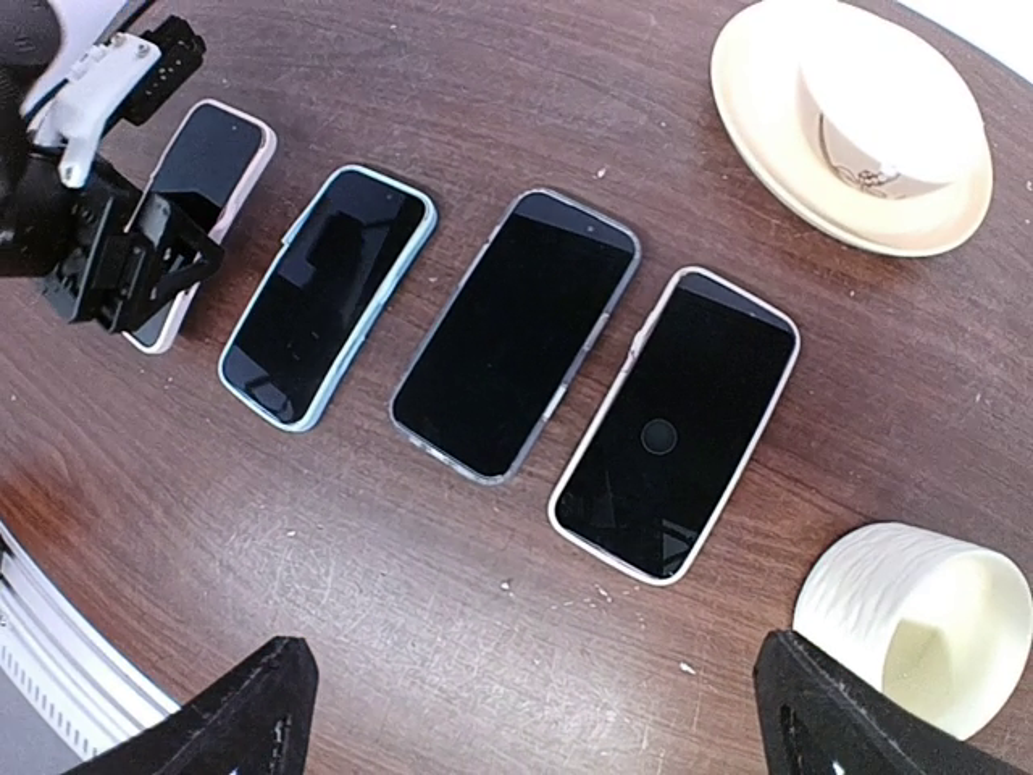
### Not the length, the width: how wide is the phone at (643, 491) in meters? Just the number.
0.077

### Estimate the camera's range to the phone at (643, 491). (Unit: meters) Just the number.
0.254

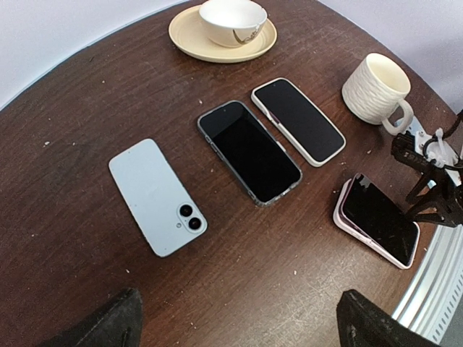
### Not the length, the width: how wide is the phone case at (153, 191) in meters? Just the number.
0.069

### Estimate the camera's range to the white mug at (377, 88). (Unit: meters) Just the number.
0.308

